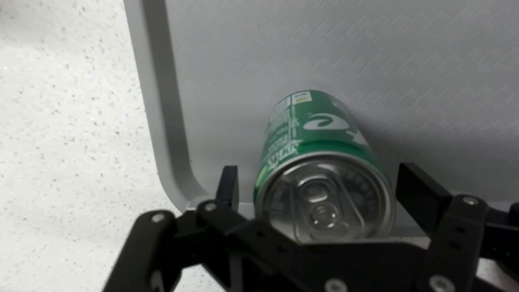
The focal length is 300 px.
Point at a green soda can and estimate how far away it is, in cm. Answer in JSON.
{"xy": [320, 135], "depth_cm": 11.9}
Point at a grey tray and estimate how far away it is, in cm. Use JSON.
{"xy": [243, 49], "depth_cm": 19.5}
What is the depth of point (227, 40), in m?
0.194
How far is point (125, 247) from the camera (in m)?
0.090
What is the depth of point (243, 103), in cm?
20.9
